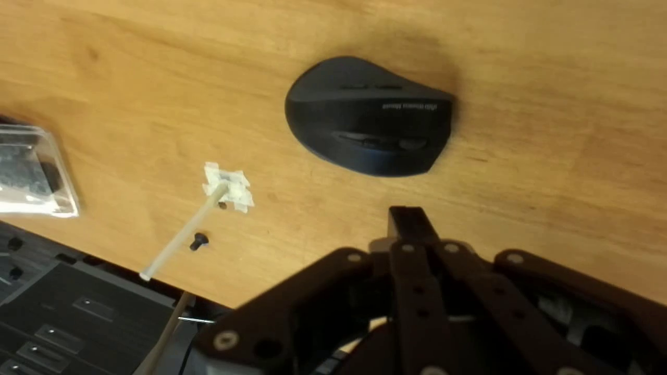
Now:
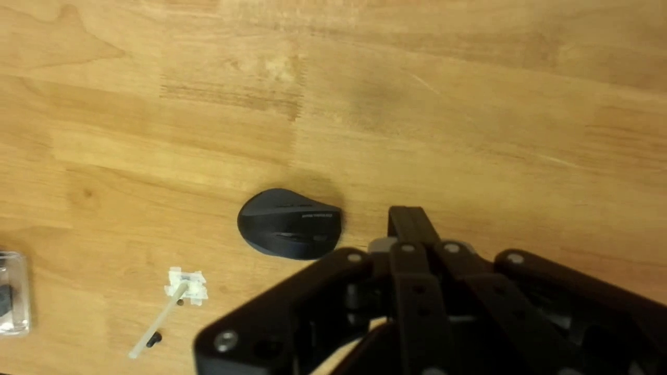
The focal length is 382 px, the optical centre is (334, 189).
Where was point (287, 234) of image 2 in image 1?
[356, 136]
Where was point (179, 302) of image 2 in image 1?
[221, 205]
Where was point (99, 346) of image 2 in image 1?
[148, 238]
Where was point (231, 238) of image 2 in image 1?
[278, 131]
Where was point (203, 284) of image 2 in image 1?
[247, 188]
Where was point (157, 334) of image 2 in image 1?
[202, 236]
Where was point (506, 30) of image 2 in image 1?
out of view
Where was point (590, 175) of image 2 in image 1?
out of view
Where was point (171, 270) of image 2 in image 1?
[207, 165]
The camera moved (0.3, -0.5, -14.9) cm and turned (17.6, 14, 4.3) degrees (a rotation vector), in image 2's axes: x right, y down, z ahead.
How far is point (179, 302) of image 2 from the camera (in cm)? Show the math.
Same point in image 1: (221, 205)
Lens distortion: small
Without the rotation = (221, 205) rotated by (-17.6, -14, -4.3) degrees = (102, 352)
Shift in x = 102 - 179 = -77 px
Pixels from centre = 102 - 334 = -232 px
Depth = (focal length * move right - pixels from centre * move ahead) / shift = (382 * 0.3 - (-232) * (-14.9)) / (-77) = (114.6 - 3456.8) / (-77) = -3342.2 / (-77) = 43.4 cm
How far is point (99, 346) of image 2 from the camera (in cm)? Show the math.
Same point in image 1: (148, 238)
Lens distortion: small
Without the rotation = (148, 238) rotated by (-17.6, -14, -4.3) degrees = (-7, 412)
Shift in x = -7 - 99 = -106 px
Pixels from centre = -7 - 334 = -341 px
Depth = (focal length * move right - pixels from centre * move ahead) / shift = (382 * 0.3 - (-341) * (-14.9)) / (-106) = (114.6 - 5080.9) / (-106) = -4966.3 / (-106) = 46.9 cm
